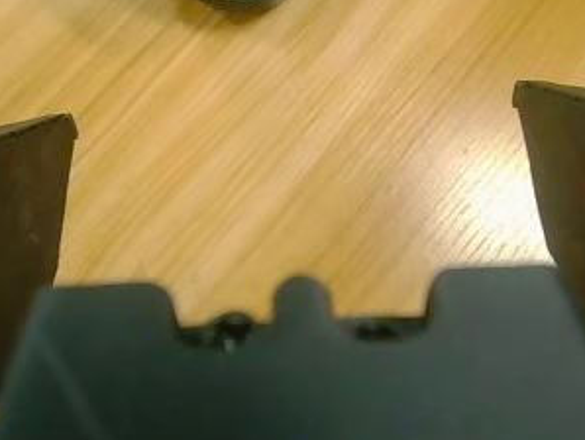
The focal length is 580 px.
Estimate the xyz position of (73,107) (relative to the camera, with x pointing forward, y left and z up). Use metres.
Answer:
(0.296, 0.113, 0.058)

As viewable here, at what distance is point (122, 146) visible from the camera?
0.958 feet

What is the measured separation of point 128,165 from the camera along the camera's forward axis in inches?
11.42

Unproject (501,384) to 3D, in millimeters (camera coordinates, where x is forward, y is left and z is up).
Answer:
(51, -18, -14)

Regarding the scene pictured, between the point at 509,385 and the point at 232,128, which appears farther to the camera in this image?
the point at 232,128

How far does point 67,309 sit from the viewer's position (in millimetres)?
58

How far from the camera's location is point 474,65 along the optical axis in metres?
0.30

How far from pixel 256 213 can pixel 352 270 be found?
5.3cm

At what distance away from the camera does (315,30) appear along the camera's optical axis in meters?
0.30

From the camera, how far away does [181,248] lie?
0.28 meters

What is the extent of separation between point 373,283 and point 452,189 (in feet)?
0.20

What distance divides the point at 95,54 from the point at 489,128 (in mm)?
209

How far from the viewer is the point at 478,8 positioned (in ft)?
0.99

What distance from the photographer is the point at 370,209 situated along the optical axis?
11.19 inches

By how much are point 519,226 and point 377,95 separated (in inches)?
3.71

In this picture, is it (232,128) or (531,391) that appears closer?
(531,391)

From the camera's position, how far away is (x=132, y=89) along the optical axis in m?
0.30

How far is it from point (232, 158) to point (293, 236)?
1.97 inches

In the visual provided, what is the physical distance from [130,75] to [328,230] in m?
0.13

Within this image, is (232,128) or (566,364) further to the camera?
(232,128)

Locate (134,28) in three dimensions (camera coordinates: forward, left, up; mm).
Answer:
(304, 85, 103)
